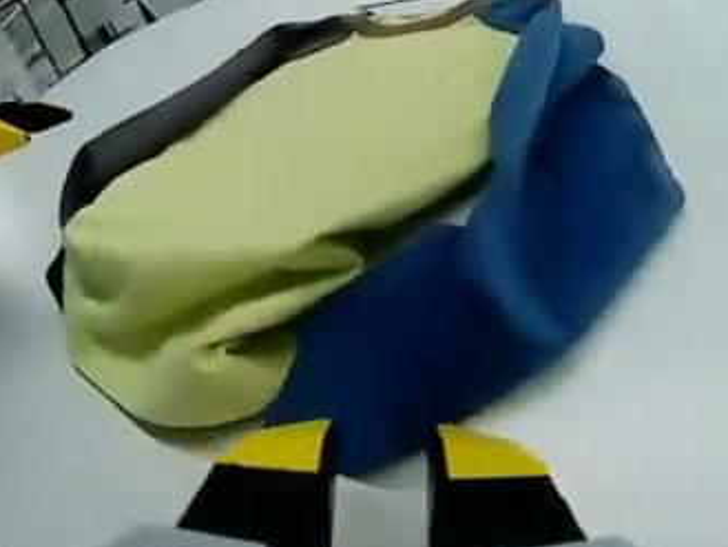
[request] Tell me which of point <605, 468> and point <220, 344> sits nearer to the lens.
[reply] Out of point <605, 468> and point <220, 344>, closest to the camera is point <605, 468>.
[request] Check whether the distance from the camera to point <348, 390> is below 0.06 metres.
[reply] no
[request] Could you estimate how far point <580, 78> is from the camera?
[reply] Point <580, 78> is at a depth of 0.197 metres.
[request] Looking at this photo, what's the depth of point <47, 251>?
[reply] The distance from the camera to point <47, 251> is 0.312 metres.
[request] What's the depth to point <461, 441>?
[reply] Point <461, 441> has a depth from the camera of 0.100 metres.
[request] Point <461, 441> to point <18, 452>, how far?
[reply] The vector from point <461, 441> to point <18, 452> has a length of 0.208 metres.
